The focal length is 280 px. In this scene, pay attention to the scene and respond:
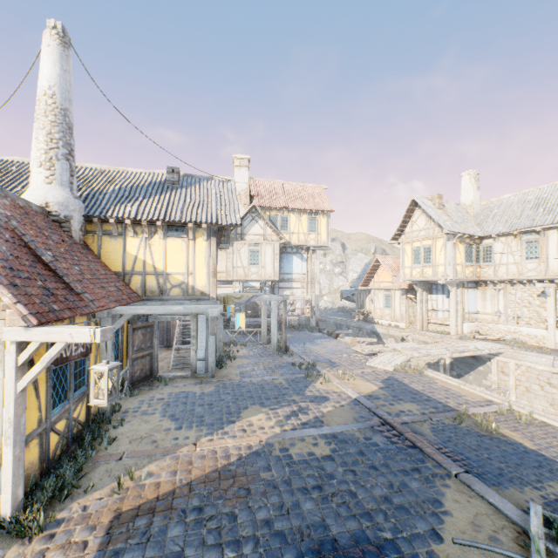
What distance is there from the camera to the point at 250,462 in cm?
554

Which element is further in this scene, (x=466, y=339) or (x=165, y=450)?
(x=466, y=339)

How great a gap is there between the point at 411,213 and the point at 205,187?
50.5 ft

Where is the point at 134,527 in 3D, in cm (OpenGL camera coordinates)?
(-209, -360, -404)

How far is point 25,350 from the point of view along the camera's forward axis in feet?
13.2

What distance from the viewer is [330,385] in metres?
9.85

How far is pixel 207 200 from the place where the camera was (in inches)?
464

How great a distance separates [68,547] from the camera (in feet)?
12.3

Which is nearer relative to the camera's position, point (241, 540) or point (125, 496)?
point (241, 540)

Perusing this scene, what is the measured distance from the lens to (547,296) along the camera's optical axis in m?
16.2

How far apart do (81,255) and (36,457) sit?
5801 millimetres

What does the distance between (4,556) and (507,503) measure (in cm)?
723

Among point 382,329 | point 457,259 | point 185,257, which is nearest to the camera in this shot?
point 185,257

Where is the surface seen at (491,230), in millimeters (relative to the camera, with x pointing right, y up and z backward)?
(14268, 3252, -18750)

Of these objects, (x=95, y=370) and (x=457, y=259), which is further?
(x=457, y=259)

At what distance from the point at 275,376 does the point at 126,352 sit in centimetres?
548

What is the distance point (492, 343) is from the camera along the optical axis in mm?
16453

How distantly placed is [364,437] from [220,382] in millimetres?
5502

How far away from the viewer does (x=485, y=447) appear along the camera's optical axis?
6.14 meters

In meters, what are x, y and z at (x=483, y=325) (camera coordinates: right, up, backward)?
(14.37, -3.28, -19.61)

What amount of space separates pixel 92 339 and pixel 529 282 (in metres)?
22.7

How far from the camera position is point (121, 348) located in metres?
9.29

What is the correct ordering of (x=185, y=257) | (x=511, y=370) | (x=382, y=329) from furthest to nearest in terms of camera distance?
1. (x=382, y=329)
2. (x=511, y=370)
3. (x=185, y=257)
